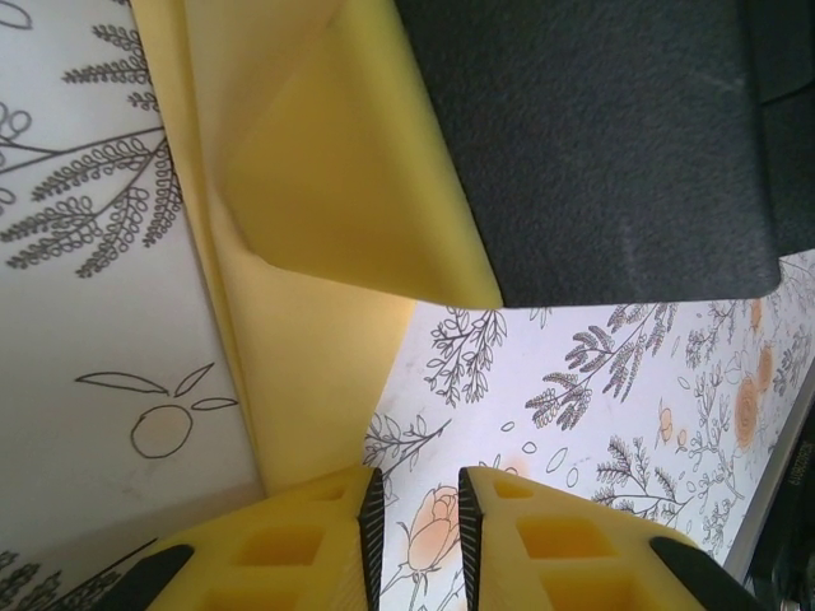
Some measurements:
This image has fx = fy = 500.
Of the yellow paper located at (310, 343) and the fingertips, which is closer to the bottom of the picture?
the fingertips

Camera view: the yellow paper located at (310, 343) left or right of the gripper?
left

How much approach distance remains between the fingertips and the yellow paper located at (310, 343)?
0.7 cm

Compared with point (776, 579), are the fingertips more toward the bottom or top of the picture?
top

